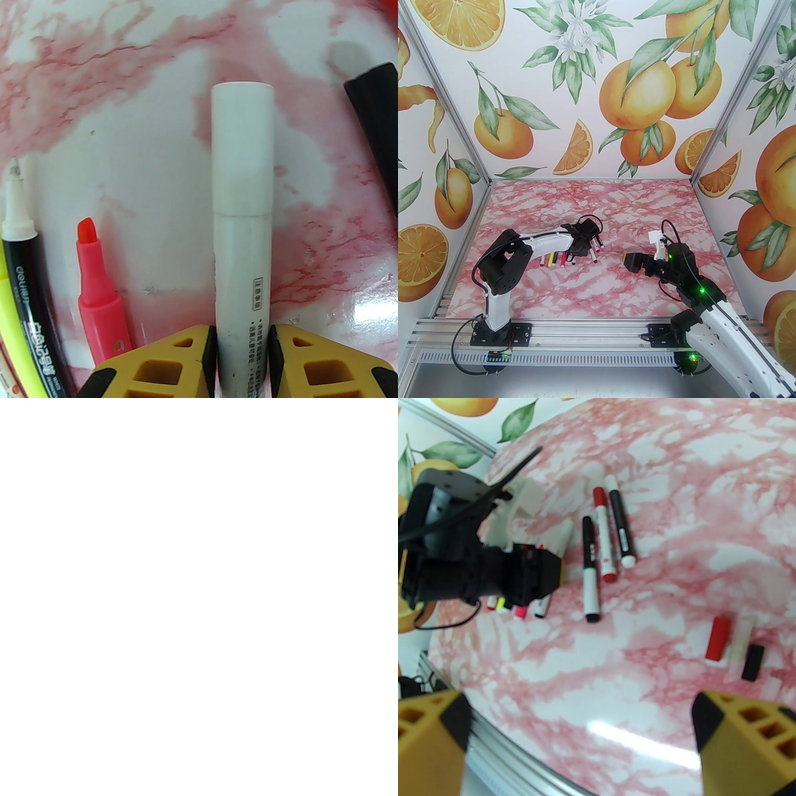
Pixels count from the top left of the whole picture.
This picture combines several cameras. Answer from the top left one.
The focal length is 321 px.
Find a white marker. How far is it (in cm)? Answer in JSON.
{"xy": [242, 276], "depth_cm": 7.5}
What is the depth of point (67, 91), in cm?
8.9
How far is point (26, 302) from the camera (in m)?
0.085
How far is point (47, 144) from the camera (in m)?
0.091
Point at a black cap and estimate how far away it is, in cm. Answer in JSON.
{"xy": [383, 126], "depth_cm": 6.9}
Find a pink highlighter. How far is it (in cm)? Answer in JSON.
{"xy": [94, 286], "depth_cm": 8.5}
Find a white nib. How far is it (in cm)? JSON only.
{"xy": [19, 229], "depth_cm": 8.5}
